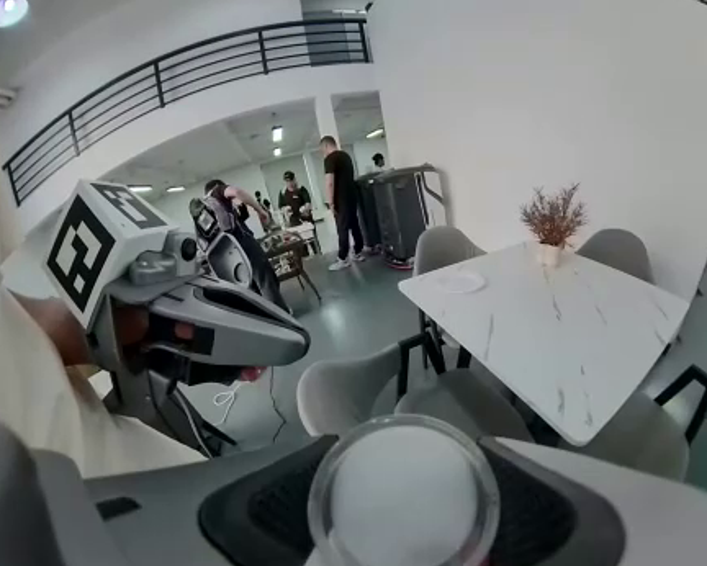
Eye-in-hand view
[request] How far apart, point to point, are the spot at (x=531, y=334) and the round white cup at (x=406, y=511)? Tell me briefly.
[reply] Somewhere around 0.556 m.
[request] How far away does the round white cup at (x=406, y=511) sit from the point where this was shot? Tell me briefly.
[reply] Looks like 0.053 m.
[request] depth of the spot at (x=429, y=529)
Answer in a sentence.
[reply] The depth is 0.048 m.
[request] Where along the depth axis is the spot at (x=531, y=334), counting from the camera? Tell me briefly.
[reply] 0.455 m or so.
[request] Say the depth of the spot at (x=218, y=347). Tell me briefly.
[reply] 0.150 m.
